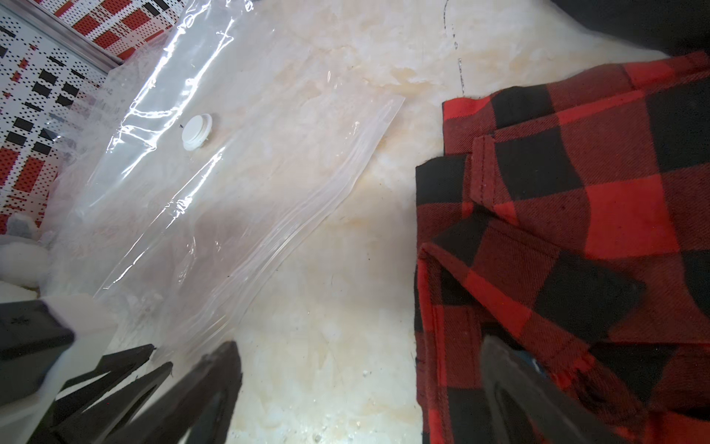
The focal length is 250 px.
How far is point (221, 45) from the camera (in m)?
0.429
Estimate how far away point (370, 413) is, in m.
0.174
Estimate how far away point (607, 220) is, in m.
0.134
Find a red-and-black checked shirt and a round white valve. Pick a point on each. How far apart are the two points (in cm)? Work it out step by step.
Red-and-black checked shirt: pixel (563, 196), depth ≈ 14.1 cm
Round white valve: pixel (196, 131), depth ≈ 37.0 cm
Difference in the image plane ≈ 37.2 cm
Depth difference = 37.0 − 14.1 = 22.9 cm
Distance = √(difference in the image plane² + depth difference²) = √(37.2² + 22.9²) = 43.7 cm
